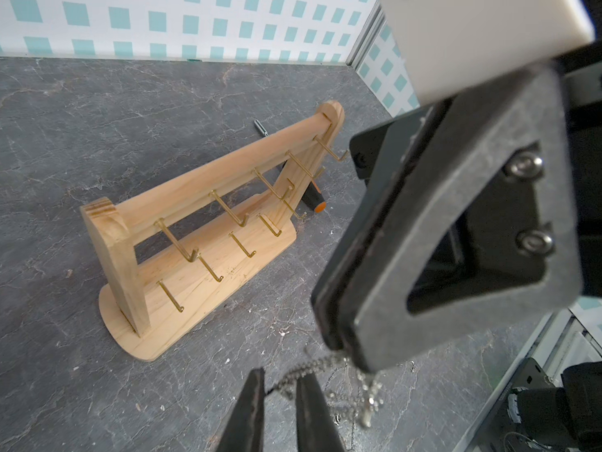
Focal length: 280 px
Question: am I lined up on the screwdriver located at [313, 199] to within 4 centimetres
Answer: Nope.

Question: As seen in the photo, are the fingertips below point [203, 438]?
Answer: Nope.

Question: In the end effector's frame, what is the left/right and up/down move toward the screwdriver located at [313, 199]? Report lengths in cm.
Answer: The gripper should go 5.3 centimetres to the right and 6.3 centimetres down.

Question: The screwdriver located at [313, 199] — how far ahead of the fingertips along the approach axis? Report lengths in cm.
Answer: Close to 34.2 centimetres.

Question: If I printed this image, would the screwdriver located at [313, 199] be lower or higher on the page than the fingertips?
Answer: The screwdriver located at [313, 199] is higher in the image.

